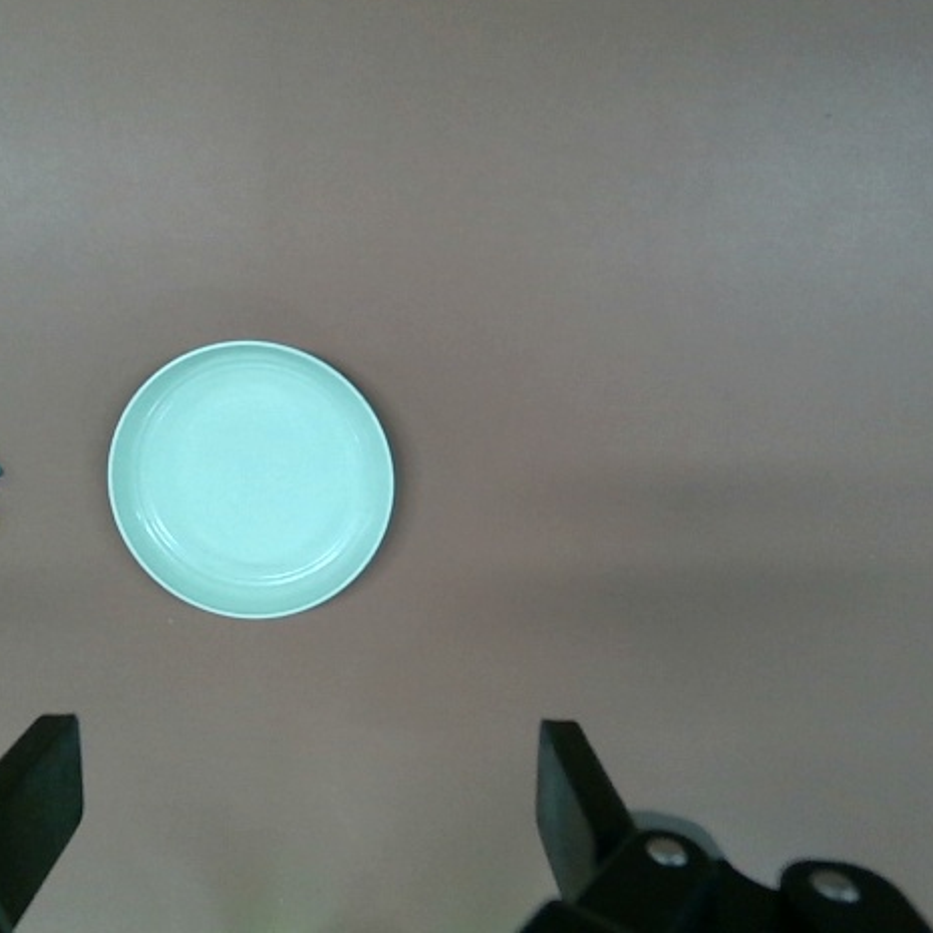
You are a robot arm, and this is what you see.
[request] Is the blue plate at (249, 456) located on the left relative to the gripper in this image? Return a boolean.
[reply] true
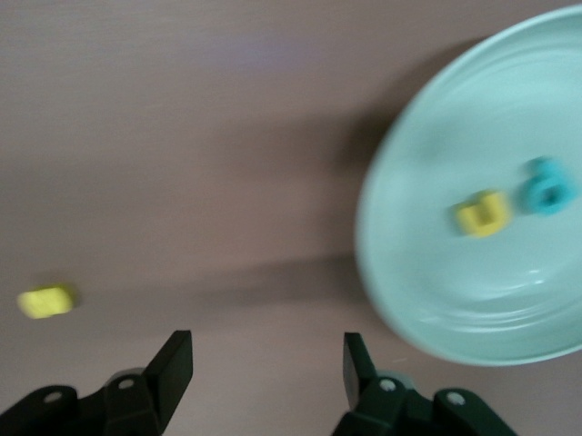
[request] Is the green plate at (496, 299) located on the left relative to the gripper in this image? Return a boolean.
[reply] false
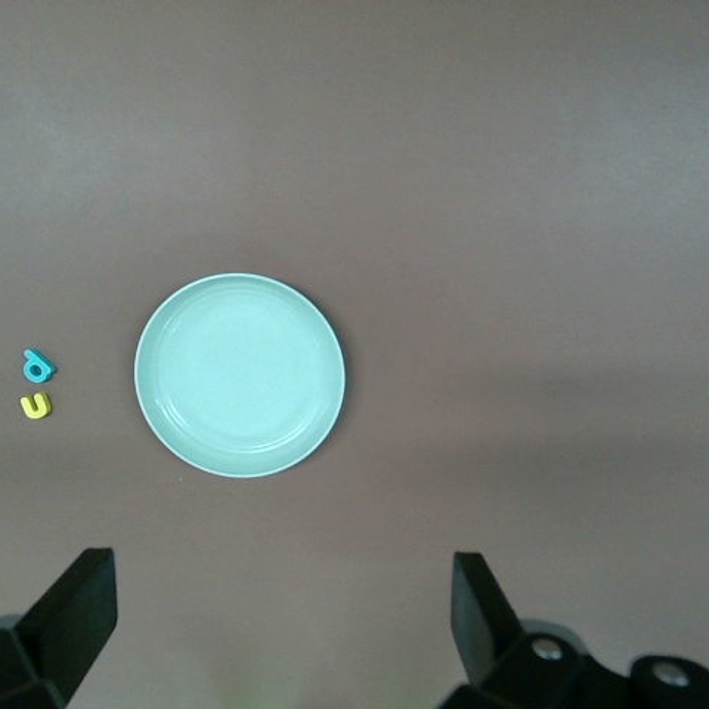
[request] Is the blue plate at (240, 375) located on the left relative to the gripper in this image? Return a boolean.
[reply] true
